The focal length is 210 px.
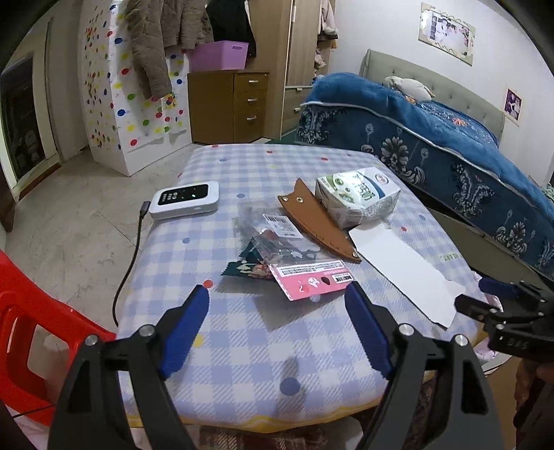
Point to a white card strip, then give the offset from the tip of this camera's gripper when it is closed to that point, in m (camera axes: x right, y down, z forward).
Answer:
(403,267), offset (0.151, 0.005, 0.088)

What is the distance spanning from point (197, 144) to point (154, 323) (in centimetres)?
165.5

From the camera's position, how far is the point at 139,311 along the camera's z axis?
0.16 m

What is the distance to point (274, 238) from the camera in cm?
20.8

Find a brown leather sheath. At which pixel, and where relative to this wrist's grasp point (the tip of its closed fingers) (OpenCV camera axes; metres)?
(315, 222), offset (0.046, -0.048, 0.114)

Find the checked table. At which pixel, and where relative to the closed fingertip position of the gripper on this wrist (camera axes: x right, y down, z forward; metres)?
(263, 350), offset (-0.010, 0.055, 0.017)

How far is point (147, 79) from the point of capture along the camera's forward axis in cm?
82.9

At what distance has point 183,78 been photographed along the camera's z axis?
3.708 ft

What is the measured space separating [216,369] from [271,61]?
1.73 m

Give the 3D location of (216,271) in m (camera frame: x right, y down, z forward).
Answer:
(-0.058, 0.036, 0.199)

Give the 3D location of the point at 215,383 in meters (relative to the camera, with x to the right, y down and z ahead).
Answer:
(-0.045, 0.110, 0.124)

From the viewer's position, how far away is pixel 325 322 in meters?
0.17

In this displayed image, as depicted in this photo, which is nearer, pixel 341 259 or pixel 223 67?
pixel 341 259

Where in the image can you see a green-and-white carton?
[357,196]

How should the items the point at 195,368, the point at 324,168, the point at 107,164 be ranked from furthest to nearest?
the point at 107,164, the point at 324,168, the point at 195,368

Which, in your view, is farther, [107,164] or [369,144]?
[107,164]

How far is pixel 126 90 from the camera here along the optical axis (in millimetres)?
807

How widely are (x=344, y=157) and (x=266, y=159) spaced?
0.18m

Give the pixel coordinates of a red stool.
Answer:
(31,332)

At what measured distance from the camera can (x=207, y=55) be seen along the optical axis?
3.295 feet

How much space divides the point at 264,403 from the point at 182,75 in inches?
68.11

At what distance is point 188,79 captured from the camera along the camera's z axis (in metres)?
1.16

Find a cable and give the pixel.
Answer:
[138, 236]
